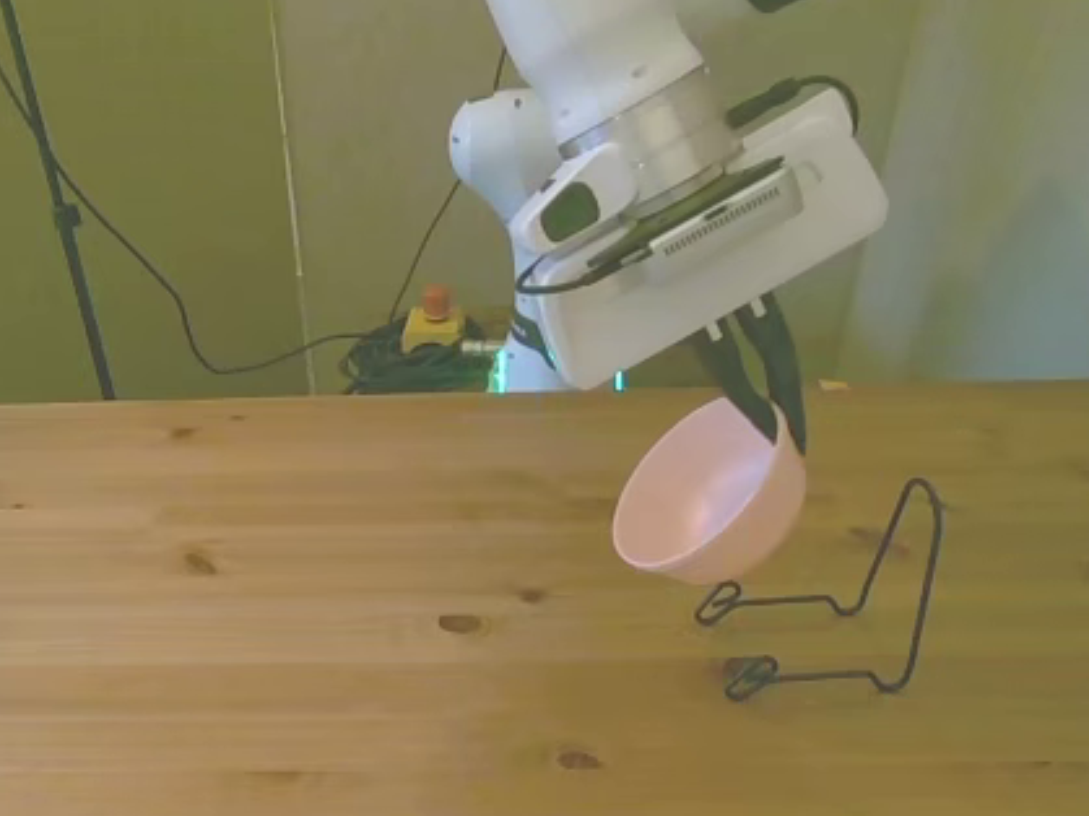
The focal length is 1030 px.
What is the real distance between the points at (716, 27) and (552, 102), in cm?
11.5
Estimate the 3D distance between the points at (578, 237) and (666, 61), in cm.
9.5
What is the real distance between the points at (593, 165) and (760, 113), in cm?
10.2
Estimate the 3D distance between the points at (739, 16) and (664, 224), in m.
0.131
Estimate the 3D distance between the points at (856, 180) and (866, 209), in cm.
1.6
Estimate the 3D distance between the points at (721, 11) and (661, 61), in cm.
8.1
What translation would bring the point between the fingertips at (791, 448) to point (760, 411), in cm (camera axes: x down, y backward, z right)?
-2.0, 1.7, -2.4
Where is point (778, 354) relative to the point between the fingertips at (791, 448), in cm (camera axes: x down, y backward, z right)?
-5.2, 2.6, -1.7
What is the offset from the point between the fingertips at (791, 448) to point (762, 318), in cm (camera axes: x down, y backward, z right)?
-7.2, 3.2, -2.8
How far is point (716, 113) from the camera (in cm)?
52.8
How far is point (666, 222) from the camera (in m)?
0.545
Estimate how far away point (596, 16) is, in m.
0.503
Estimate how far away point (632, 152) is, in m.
0.523
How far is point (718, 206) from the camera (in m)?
0.555
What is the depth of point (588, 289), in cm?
56.6
